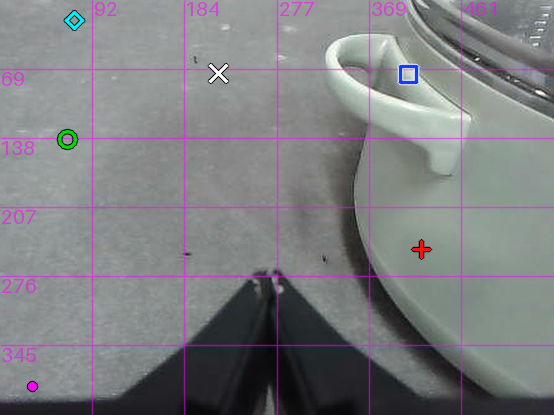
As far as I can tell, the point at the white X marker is forty-eight centimetres from the camera.
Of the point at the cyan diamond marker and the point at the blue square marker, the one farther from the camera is the point at the cyan diamond marker.
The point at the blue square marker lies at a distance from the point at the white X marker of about twenty-eight centimetres.
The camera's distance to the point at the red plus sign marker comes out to twenty-three centimetres.
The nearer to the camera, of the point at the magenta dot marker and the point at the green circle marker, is the point at the magenta dot marker.
